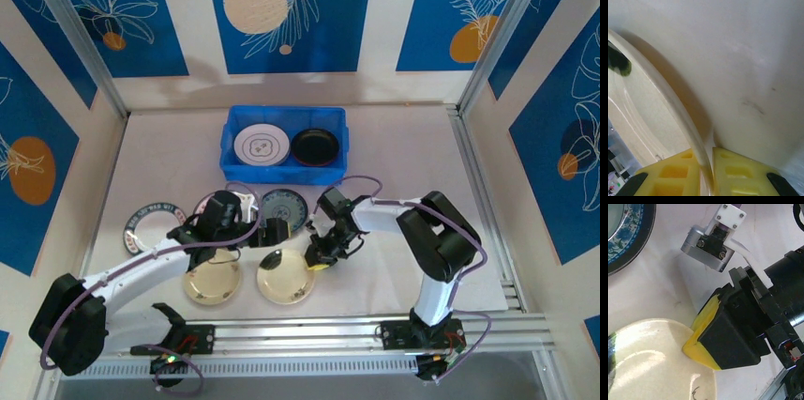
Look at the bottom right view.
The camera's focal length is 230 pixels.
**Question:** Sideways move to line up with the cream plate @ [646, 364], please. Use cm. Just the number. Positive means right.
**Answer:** -3.8

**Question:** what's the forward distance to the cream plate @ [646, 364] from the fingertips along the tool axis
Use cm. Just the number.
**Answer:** 7.8

